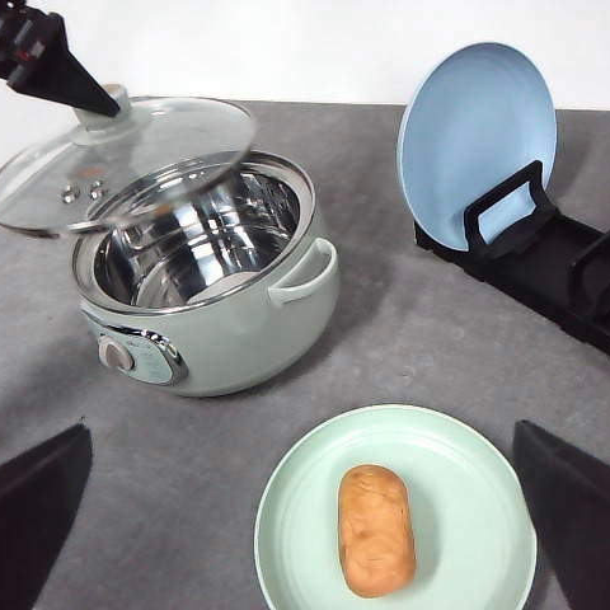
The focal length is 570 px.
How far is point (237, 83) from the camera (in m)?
1.00
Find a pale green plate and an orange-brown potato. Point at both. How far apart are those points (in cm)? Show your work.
Pale green plate: pixel (304, 507), depth ~ 45.5 cm
Orange-brown potato: pixel (376, 530), depth ~ 38.5 cm
Offset across the image ~ 4.9 cm
Depth offset = 45.5 - 38.5 = 7.0 cm
Straight-line distance = sqrt(offset across the image**2 + depth offset**2) = sqrt(4.9**2 + 7.0**2) = 8.5 cm
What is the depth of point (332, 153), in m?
0.83
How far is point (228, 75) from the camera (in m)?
1.00
